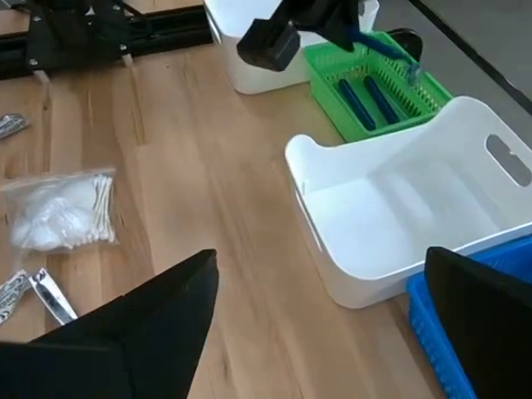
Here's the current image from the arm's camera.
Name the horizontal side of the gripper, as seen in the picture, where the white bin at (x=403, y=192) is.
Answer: Right
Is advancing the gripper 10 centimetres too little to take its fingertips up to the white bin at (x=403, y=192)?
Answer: Yes
